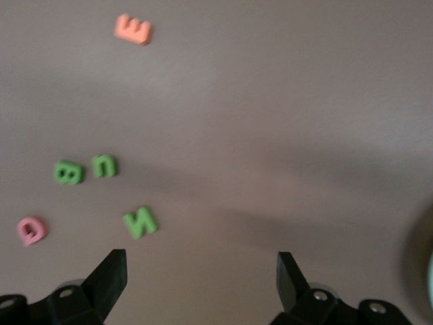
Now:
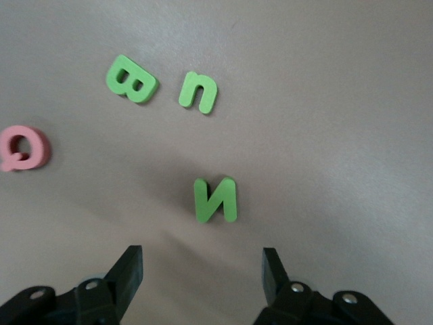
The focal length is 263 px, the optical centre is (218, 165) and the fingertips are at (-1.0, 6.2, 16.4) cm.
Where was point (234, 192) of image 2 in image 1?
[147, 214]
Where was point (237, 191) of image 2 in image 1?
[152, 212]
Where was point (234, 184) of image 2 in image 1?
[145, 209]
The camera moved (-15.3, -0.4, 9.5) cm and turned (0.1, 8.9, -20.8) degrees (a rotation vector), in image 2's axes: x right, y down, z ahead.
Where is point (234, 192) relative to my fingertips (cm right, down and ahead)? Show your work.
Match in image 1: (147, 214)
Lens distortion: small
Without the rotation = (147, 214) rotated by (-0.1, -8.9, 20.8) degrees = (88, 180)
Disparity in x = 88 - 234 = -146 px
Pixels from centre = 88 - 218 = -130 px
Depth = (focal length × move right - pixels from centre × move ahead) / disparity = (263 × (-15.3) - (-130) × 9.5) / (-146) = (-4023.9 - (-1235)) / (-146) = -2788.9 / (-146) = 19.1 cm
Right of the camera = (x - centre x) × depth / focal length = (234 - 218) × 19.1 / 263 = 1.2 cm
Down from the camera = (y - centre y) × depth / focal length = (192 - 165) × 19.1 / 263 = 2.0 cm
From the fingertips = (right, down, depth) - fingertips = (1.2, 2.0, 19.1) - (-1.0, 6.2, 16.4) = (2.2, -4.2, 2.7) cm
Is that point where the fingertips would close? no
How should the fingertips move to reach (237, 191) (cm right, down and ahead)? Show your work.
Match in image 1: (152, 212)
Lens distortion: small
Without the rotation = (152, 212) rotated by (-0.1, -8.9, 20.8) degrees = (94, 180)
Disparity in x = 94 - 237 = -143 px
Pixels from centre = 94 - 218 = -124 px
Depth = (focal length × move right - pixels from centre × move ahead) / disparity = (263 × (-15.3) - (-124) × 9.5) / (-143) = (-4023.9 - (-1178)) / (-143) = -2845.9 / (-143) = 19.9 cm
Right of the camera = (x - centre x) × depth / focal length = (237 - 218) × 19.9 / 263 = 1.4 cm
Down from the camera = (y - centre y) × depth / focal length = (191 - 165) × 19.9 / 263 = 2.0 cm
From the fingertips = (right, down, depth) - fingertips = (1.4, 2.0, 19.9) - (-1.0, 6.2, 16.4) = (2.4, -4.2, 3.5) cm
Is that point where the fingertips would close? no
